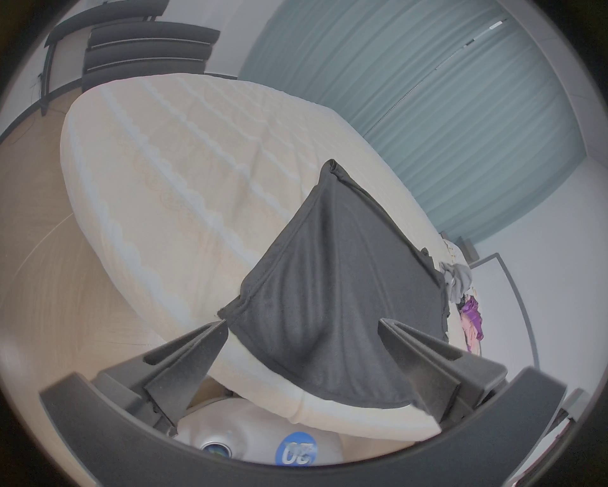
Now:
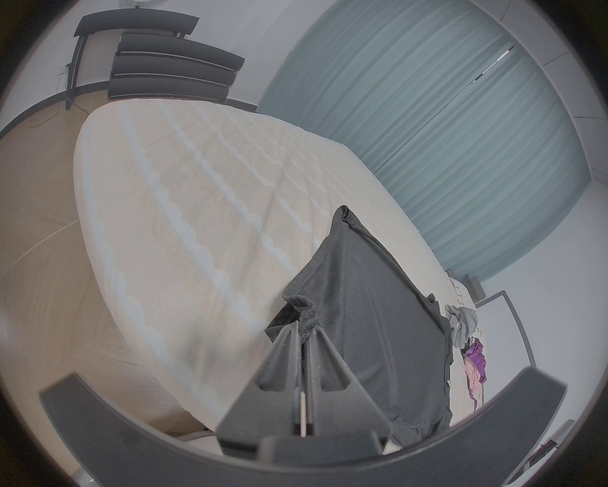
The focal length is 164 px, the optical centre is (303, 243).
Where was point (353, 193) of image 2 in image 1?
[340, 150]
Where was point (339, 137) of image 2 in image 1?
[326, 101]
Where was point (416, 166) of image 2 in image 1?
[406, 128]
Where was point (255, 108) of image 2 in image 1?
[236, 78]
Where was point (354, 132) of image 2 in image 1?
[341, 95]
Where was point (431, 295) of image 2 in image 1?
[424, 249]
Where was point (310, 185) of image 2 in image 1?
[296, 141]
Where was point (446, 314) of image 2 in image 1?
[441, 269]
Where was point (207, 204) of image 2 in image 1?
[196, 157]
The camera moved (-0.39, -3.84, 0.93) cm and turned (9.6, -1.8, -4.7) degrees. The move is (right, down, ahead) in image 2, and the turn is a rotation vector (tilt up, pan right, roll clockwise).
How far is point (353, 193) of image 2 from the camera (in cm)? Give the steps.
In image 1: (340, 150)
Lens distortion: too large to triangulate
Depth by eye ~ 50.2 cm
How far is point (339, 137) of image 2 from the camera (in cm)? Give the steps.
In image 1: (326, 101)
Lens distortion: too large to triangulate
Depth by eye ~ 143.0 cm
